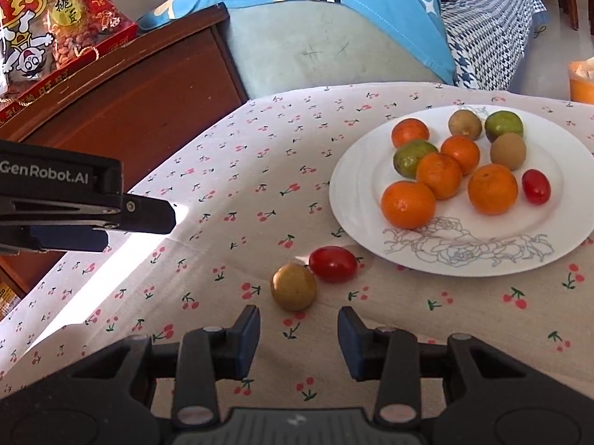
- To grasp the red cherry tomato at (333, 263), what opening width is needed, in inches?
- It's about 1.2 inches across.
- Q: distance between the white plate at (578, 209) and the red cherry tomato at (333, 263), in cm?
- Roughly 15.9 centimetres in a straight line.
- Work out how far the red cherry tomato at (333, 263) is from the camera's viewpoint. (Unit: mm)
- About 197 millimetres.
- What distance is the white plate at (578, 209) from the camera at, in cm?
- 15.8 centimetres.
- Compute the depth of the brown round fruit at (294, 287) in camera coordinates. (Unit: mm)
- The depth is 186 millimetres.
